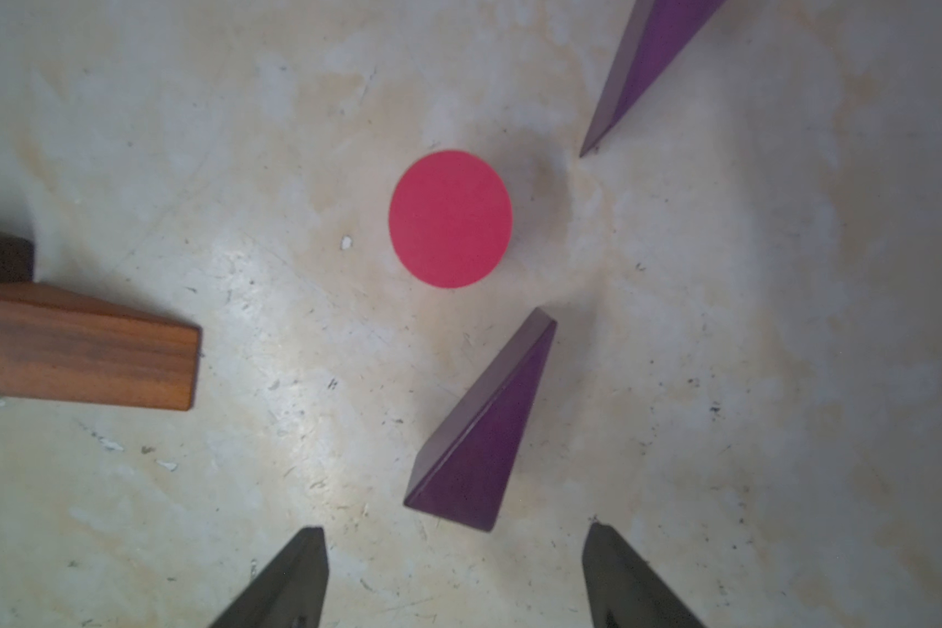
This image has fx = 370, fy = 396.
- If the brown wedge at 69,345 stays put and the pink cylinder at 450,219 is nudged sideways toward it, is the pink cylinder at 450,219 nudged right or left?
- Left
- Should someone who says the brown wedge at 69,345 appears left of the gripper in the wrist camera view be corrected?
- No
